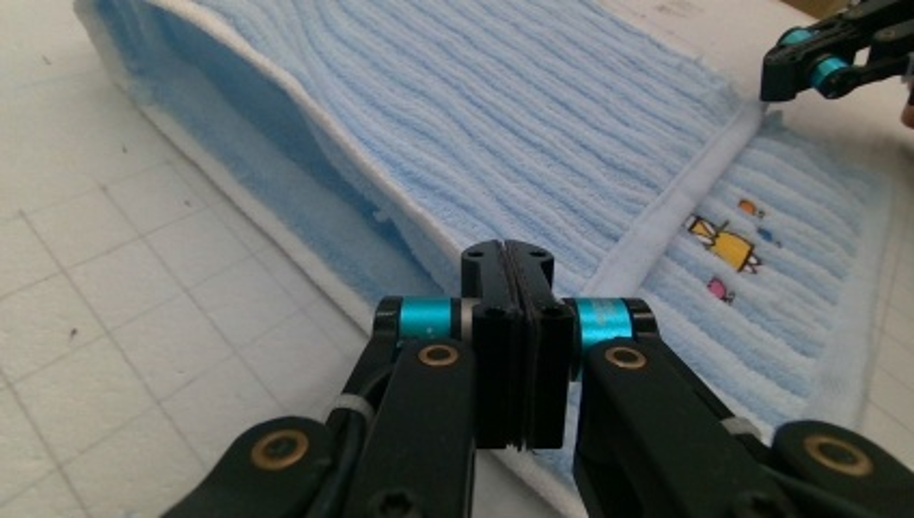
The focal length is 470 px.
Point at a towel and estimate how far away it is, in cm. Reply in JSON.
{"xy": [410, 128], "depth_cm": 19.1}
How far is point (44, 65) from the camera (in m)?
0.167
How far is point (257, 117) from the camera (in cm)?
17.0
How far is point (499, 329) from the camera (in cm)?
8.0
